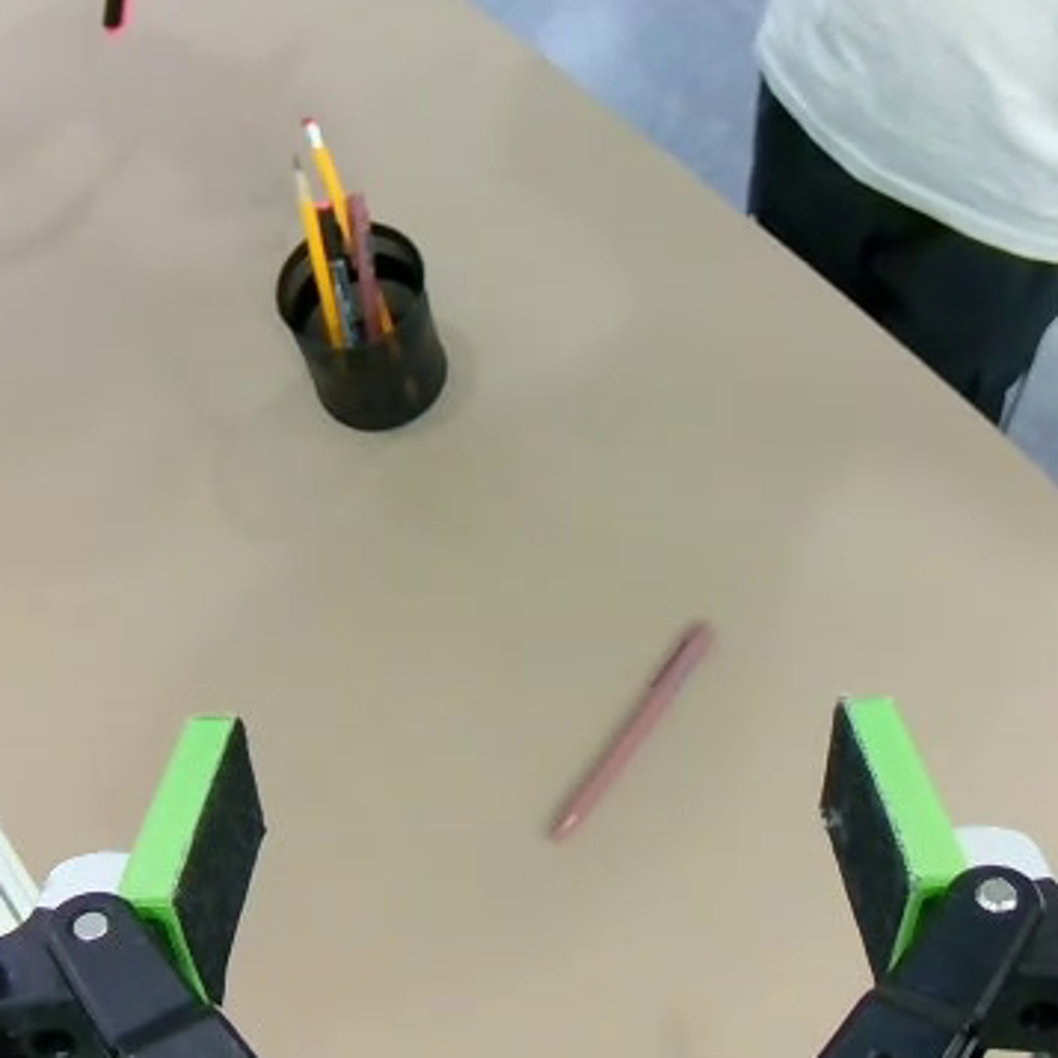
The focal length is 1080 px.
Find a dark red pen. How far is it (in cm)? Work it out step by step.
Location: (635, 730)
Edges: (558, 840), (707, 626)
Size in the image = sqrt((707 - 558)^2 + (840 - 626)^2) = 261 px
Physical size: about 13.9 cm
Distance from the camera = focal length * physical size / size in the image = 1080 * 13.9 / 261 = 57.5 cm
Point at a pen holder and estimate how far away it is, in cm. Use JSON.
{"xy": [371, 354], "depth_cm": 56.6}
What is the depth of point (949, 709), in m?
0.54
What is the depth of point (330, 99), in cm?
76.3
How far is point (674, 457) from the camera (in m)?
0.62
